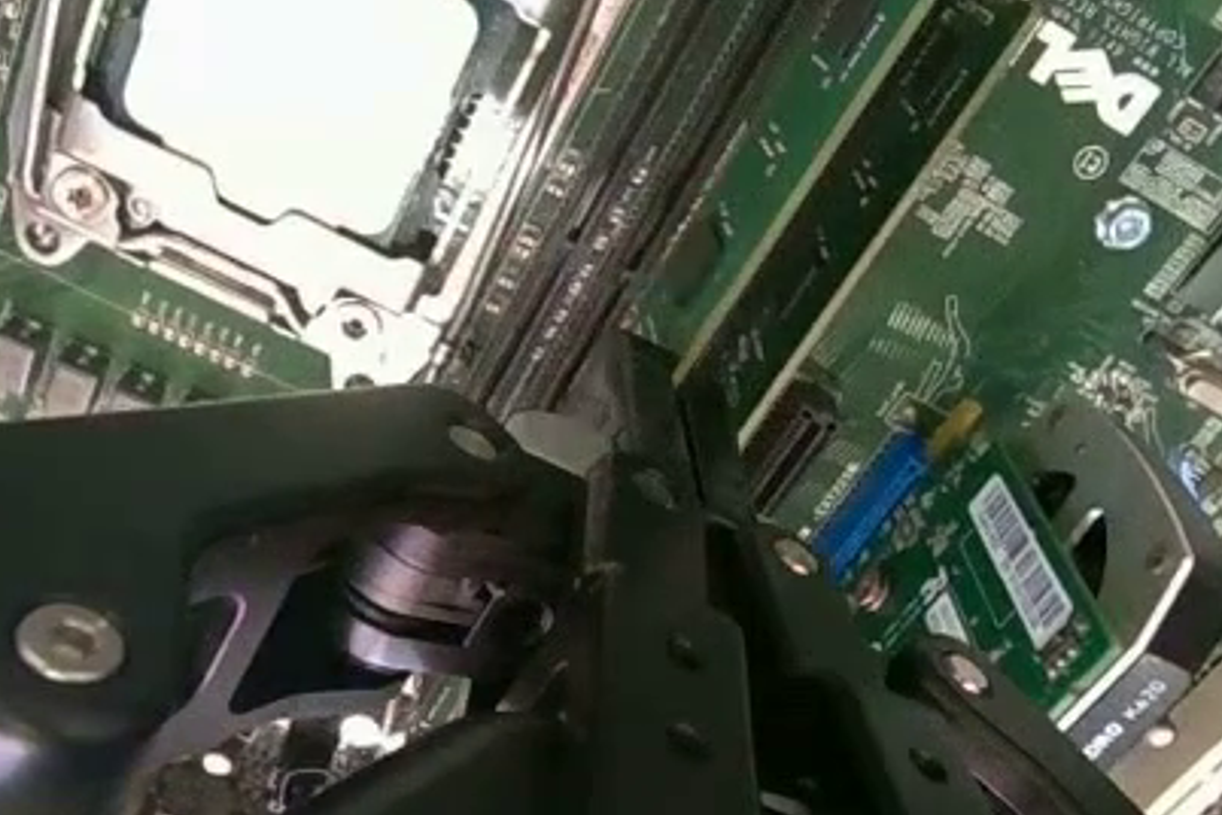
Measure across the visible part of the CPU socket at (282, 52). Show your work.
Physical size ≈ 7.8 cm
Opposite edges: (38, 7), (573, 106)
Size in pixels = √((573 − 38)² + (106 − 7)²) = 544 px
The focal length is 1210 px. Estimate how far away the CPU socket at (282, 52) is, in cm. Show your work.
Depth = focal length × physical size / size in pixels = 1210 × 7.8 / 544 = 17.3 cm
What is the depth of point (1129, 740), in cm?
14.7
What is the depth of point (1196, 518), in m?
0.147
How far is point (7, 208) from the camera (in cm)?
19.2
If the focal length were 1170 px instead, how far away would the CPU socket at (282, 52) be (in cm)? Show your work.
Depth = focal length × physical size / size in pixels = 1170 × 7.8 / 544 = 16.8 cm
